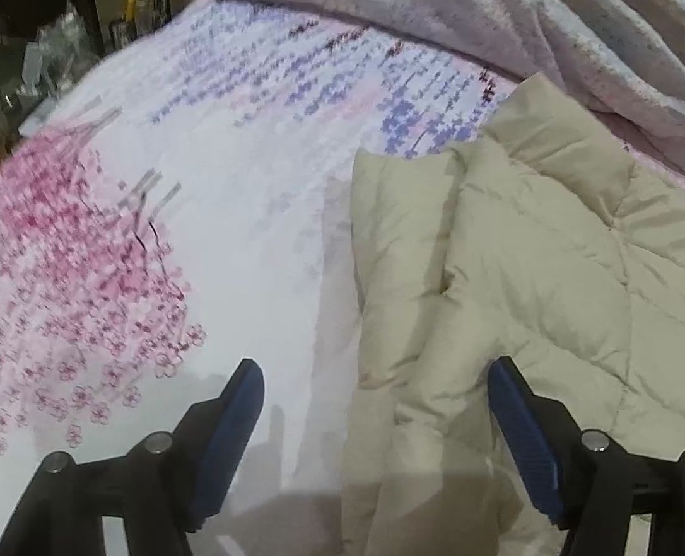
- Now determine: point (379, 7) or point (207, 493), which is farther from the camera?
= point (379, 7)
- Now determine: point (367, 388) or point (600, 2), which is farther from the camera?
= point (600, 2)
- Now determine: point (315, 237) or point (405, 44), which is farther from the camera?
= point (405, 44)
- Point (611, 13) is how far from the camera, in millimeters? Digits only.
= 215
